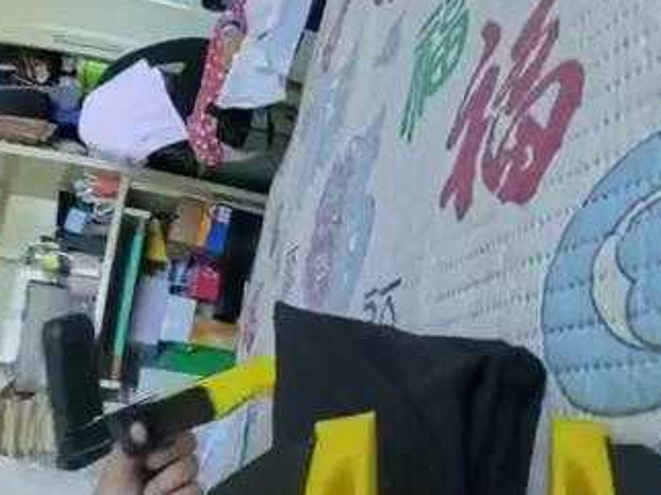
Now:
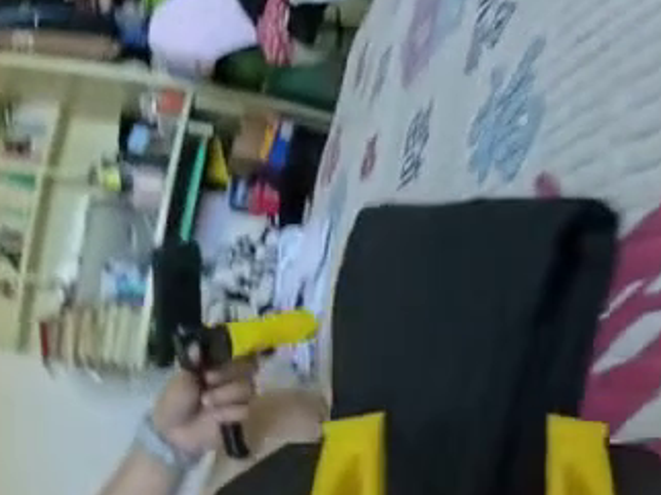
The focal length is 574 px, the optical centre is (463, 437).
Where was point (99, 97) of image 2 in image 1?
[36, 176]
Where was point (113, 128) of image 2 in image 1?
[52, 206]
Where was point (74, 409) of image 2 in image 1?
[20, 494]
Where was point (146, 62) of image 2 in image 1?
[81, 147]
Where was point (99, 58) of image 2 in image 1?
[34, 140]
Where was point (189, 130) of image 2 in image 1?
[127, 213]
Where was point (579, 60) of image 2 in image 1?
out of view
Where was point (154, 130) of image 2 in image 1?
[92, 211]
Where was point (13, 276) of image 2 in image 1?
out of view
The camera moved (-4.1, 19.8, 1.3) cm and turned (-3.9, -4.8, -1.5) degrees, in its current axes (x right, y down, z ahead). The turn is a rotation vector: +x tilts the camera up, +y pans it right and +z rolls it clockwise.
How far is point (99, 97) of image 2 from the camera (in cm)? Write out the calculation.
Match in image 1: (36, 176)
Lens distortion: too large to triangulate
Estimated depth ≈ 202.0 cm
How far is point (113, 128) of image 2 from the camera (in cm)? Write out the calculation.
Match in image 1: (52, 206)
Lens distortion: too large to triangulate
Estimated depth ≈ 227.0 cm
